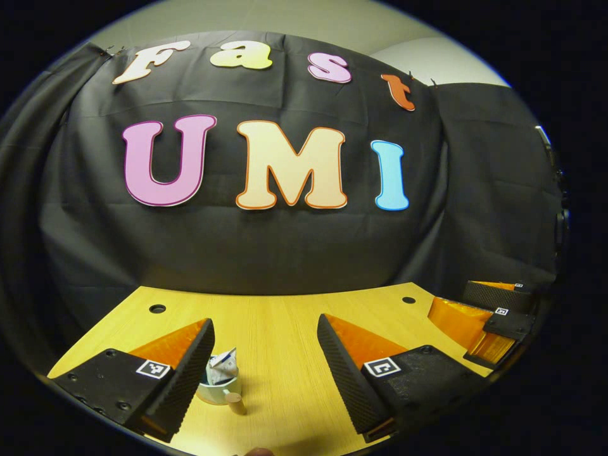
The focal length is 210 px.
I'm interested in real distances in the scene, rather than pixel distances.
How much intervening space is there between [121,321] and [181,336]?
49.1 cm

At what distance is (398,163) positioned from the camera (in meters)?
0.67

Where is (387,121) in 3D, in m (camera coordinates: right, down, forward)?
(0.358, -0.479, 0.665)

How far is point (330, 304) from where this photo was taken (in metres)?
0.60

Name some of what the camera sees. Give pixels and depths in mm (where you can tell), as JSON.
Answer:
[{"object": "pale green cup", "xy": [216, 391]}, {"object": "wooden desktop", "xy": [273, 329], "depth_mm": 436}, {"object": "toothpaste tube", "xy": [223, 366]}]

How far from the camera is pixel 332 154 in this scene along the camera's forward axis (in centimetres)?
60.0

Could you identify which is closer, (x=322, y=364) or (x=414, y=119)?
(x=322, y=364)

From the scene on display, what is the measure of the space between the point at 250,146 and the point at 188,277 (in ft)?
1.64

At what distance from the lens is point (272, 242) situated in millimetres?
606

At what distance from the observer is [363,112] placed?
2.067 ft

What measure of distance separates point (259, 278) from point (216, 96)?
27.36 inches

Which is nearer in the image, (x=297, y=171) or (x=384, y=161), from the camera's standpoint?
(x=297, y=171)

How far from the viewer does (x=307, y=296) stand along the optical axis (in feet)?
2.12

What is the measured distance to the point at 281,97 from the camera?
539 mm

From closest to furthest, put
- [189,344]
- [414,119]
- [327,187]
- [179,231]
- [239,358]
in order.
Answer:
[189,344] < [239,358] < [179,231] < [327,187] < [414,119]

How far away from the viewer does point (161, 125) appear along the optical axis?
0.42 m

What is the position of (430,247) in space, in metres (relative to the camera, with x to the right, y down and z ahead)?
(0.570, 0.094, 0.777)

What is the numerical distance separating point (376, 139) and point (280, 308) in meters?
0.73
